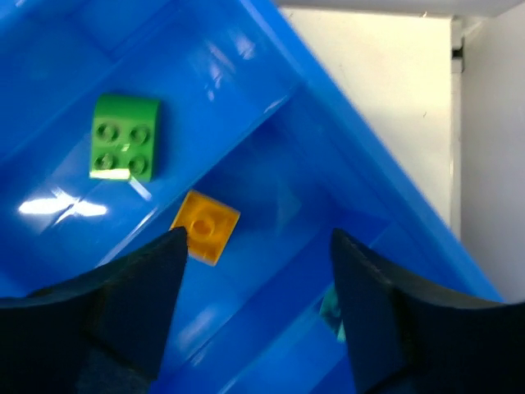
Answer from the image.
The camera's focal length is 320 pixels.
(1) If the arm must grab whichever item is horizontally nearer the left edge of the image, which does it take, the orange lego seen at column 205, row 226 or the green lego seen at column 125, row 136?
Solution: the green lego
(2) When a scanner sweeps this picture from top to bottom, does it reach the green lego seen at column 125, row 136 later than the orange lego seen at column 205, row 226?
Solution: no
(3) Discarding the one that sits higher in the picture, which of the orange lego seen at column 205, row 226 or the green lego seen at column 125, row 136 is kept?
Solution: the orange lego
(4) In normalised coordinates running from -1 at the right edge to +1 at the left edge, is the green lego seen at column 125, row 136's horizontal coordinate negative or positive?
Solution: positive
